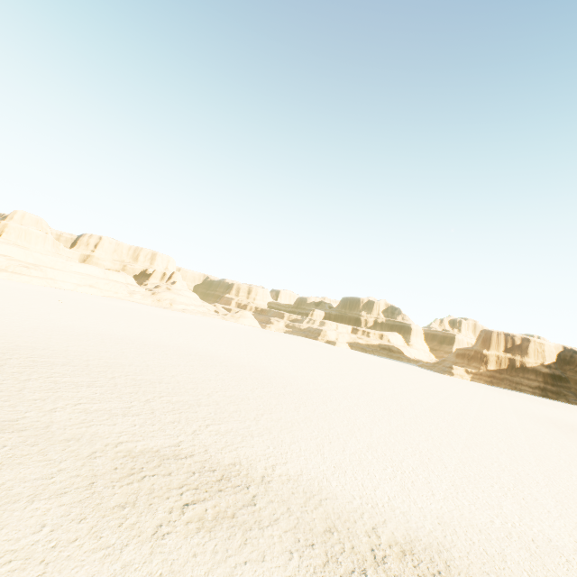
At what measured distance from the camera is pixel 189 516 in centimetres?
704

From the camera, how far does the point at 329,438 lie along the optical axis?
14.1 meters

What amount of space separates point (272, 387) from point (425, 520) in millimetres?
14007

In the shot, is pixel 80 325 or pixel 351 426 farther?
pixel 80 325

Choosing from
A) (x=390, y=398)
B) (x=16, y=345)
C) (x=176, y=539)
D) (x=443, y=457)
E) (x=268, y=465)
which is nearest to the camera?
(x=176, y=539)

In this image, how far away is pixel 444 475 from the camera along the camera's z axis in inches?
506

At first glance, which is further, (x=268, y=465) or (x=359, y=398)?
(x=359, y=398)

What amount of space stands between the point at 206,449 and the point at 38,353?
13.8 meters

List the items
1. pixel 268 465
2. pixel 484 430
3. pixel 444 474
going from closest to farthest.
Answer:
pixel 268 465
pixel 444 474
pixel 484 430

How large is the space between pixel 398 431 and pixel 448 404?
18900 mm

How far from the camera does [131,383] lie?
15594mm

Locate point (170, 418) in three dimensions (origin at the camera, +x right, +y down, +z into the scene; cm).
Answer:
(-502, 556, 1230)

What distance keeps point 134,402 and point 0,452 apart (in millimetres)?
5478

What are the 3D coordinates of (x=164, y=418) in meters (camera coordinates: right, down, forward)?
(-5.23, 5.49, 12.16)

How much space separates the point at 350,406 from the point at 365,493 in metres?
11.9

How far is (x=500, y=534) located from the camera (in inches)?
365

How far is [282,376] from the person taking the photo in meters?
27.0

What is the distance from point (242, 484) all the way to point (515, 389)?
87236 millimetres

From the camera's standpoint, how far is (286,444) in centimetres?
1240

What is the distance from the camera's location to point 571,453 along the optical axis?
22.2 metres

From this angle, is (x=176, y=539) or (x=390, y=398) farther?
(x=390, y=398)

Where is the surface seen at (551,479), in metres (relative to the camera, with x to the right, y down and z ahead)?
(14.13, 10.25, 15.52)

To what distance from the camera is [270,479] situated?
30.9 feet
